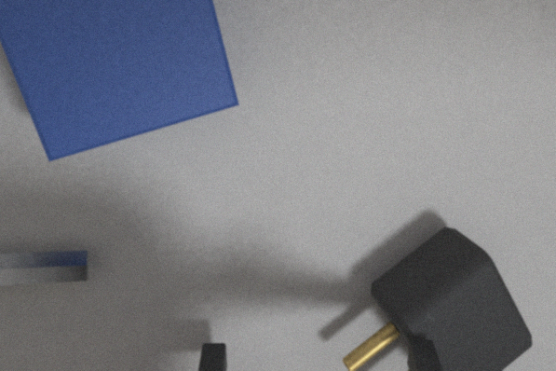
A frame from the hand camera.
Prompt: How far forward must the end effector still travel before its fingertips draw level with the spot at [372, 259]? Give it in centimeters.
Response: 2.1 centimeters

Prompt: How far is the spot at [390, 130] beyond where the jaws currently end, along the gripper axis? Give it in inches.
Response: 1.0 inches

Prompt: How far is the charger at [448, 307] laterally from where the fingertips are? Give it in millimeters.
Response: right by 33 millimeters

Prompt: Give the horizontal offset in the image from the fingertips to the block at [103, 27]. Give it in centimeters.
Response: left by 3.9 centimeters

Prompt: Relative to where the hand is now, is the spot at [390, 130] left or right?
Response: right

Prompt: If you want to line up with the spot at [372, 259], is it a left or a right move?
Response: right

